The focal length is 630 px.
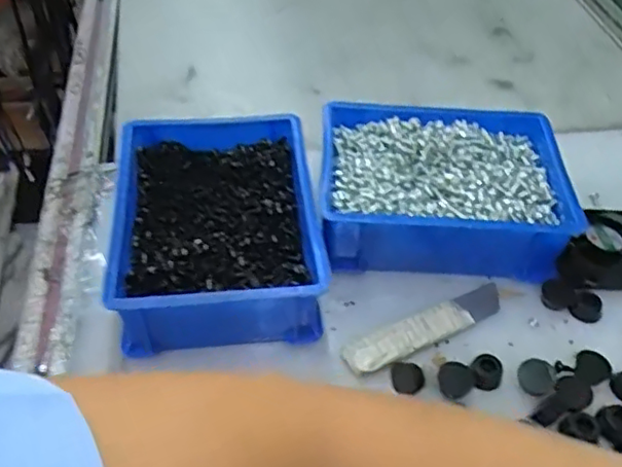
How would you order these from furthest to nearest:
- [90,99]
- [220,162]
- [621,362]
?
[90,99]
[220,162]
[621,362]

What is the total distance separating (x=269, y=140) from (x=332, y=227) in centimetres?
12.0

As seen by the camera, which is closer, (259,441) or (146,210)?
(259,441)

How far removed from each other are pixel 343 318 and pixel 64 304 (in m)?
0.210

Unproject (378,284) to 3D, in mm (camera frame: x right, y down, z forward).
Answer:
(54, 40, 500)

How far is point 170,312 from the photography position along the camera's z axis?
0.405m

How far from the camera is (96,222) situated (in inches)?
20.88

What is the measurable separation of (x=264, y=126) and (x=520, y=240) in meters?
0.228

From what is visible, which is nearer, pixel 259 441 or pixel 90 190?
pixel 259 441

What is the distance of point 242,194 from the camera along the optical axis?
0.515 m

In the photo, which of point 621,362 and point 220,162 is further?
point 220,162

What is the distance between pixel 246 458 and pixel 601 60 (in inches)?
26.32

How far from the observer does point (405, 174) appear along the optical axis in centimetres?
51.3

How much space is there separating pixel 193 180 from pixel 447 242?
0.686ft

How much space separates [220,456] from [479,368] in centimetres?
26.0

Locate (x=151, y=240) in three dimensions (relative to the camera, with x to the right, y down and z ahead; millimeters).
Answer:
(-117, 5, 464)

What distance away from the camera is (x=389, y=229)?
0.466m

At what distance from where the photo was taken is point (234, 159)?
53.2 centimetres

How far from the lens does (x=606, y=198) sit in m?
0.573

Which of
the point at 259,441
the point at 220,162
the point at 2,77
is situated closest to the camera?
the point at 259,441

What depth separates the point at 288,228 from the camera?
1.583 ft

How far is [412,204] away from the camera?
48.3 centimetres

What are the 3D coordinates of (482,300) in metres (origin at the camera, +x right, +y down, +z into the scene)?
(0.132, 0.052, 0.487)
